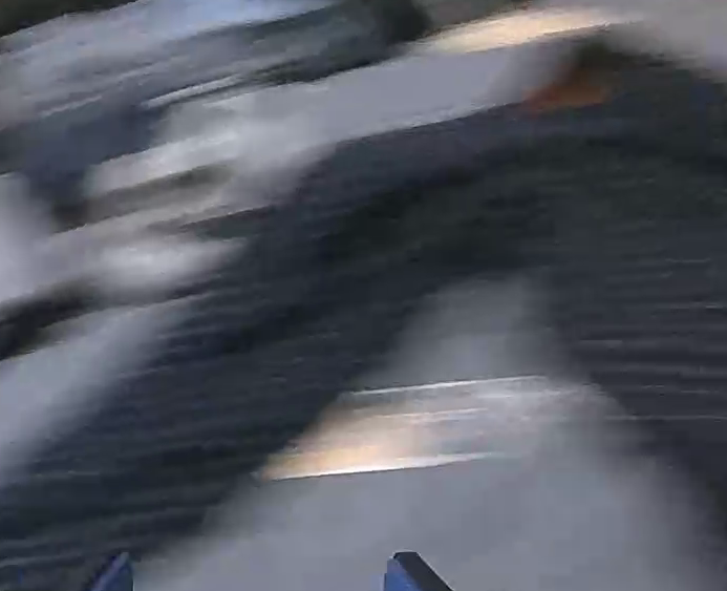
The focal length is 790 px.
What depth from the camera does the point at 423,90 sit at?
2.536 ft

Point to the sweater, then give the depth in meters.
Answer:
[657, 272], 0.391 meters

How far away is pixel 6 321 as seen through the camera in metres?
0.452

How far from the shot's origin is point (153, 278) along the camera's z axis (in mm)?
480

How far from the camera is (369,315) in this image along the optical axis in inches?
15.70

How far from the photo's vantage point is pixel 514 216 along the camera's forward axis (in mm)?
451

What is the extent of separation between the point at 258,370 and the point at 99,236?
0.185 meters

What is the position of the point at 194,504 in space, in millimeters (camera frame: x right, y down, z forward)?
(-69, 86, 312)

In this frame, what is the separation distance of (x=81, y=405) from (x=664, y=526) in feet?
0.982

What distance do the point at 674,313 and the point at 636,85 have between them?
0.311 m

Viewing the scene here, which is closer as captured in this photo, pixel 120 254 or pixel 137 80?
pixel 120 254

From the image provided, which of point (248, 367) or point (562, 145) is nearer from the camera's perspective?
point (248, 367)

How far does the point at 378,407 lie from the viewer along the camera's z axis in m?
0.360

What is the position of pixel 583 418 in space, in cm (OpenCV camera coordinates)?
(9.7, 5.1, 33.0)

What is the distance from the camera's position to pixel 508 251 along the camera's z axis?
0.426 m

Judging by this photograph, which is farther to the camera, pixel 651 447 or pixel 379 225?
pixel 379 225

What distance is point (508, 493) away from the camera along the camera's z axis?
0.301 metres
